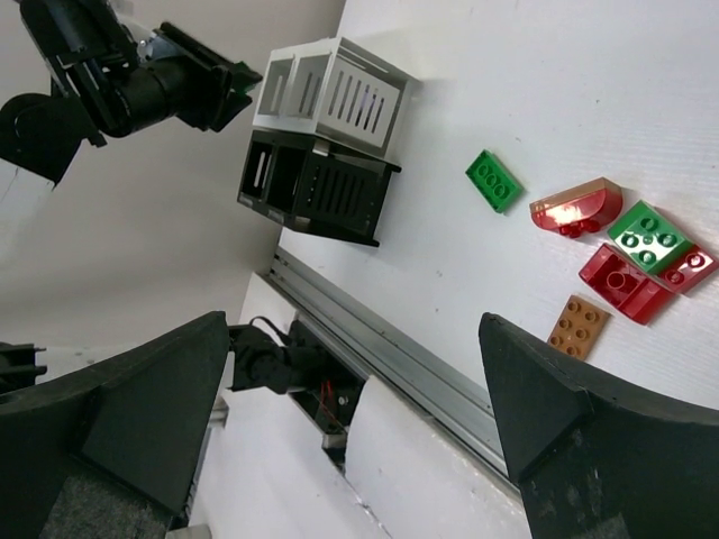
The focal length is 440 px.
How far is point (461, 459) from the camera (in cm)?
42.8
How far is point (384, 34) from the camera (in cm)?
62.9
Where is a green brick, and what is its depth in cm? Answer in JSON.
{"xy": [643, 233], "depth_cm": 29.8}
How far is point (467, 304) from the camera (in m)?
0.454
